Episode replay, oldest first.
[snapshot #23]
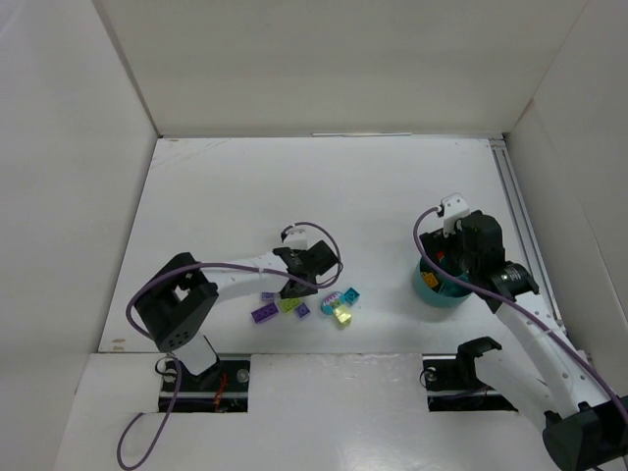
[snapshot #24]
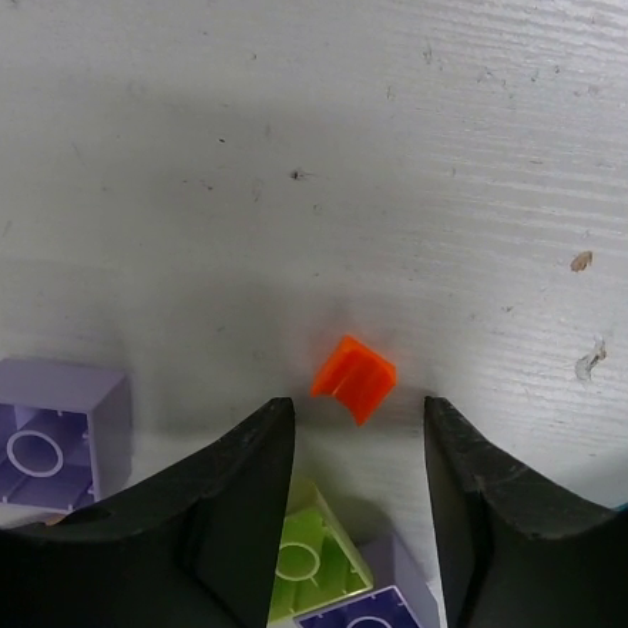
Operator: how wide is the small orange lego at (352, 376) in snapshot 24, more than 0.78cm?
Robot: Yes.
